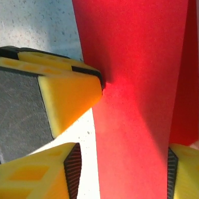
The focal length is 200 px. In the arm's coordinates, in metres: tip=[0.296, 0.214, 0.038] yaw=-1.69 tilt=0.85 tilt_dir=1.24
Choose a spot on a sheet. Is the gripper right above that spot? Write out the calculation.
Sheet: at (132, 54)
Where the gripper would land: (156, 130)
Gap right in the image ~ -0.021 m
Gap up in the image ~ 0.039 m
Image right, in the arm's axes = (cos(yaw), sin(yaw)) = (cos(-1.69), sin(-1.69)) = (-0.119, -0.993)
Image up, in the arm's axes = (-sin(yaw), cos(yaw)) = (0.993, -0.119)
Move = gap right * image right + gap up * image up = -0.021 * (-0.119, -0.993) + 0.039 * (0.993, -0.119) = (0.041, 0.016) m
Goal = tip + move = (0.296, 0.214) + (0.041, 0.016) = (0.337, 0.230) m
Length of the move = sqrt(0.041**2 + 0.016**2) = 0.044 m
Lined up (within 0.02 m)? 0.044 >= 0.02, so no
